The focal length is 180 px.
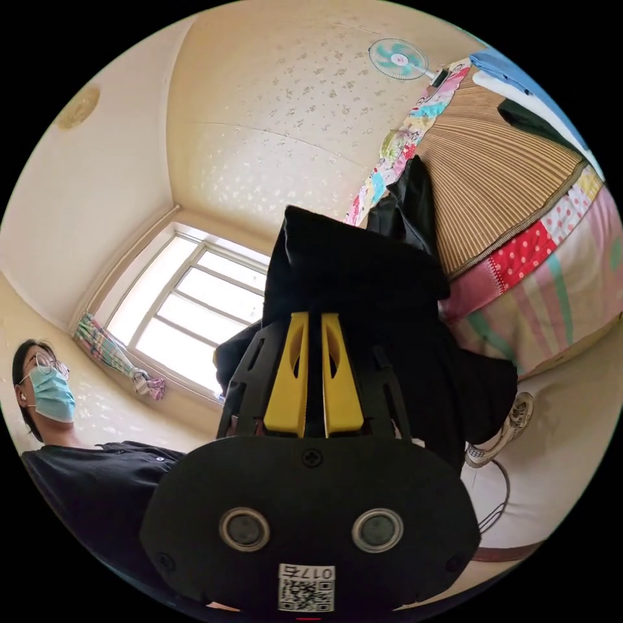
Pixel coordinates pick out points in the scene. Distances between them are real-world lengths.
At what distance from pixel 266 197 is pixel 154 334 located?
197.6 centimetres

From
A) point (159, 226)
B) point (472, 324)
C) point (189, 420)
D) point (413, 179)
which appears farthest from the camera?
point (159, 226)

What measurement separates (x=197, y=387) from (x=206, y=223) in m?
2.11

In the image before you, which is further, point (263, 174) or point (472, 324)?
point (263, 174)

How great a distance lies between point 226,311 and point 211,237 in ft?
3.57

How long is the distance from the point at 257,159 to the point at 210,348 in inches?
78.36

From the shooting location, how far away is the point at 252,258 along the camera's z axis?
2.25 m

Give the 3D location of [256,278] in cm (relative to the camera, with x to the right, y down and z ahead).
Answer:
(-72.6, -52.7, 225.2)

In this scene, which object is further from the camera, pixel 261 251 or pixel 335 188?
pixel 261 251

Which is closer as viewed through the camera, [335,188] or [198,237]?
[335,188]

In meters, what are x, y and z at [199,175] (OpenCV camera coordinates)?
(-1.378, -1.741, 1.541)

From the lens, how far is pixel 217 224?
211.6 centimetres

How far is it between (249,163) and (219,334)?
1.84m

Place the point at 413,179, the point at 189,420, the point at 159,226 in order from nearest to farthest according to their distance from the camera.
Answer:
the point at 413,179 → the point at 189,420 → the point at 159,226

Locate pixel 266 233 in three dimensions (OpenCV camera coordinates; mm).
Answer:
(-604, -1103, 2176)

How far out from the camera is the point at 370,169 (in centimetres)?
120.8

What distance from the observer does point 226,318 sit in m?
1.90

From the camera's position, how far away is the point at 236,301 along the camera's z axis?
2026 mm

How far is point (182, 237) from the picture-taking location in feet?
7.09

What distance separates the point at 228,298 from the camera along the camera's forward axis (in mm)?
2015

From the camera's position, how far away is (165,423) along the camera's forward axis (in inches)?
39.48

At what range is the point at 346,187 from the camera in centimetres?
143.0

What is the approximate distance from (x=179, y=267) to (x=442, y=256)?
265.7cm
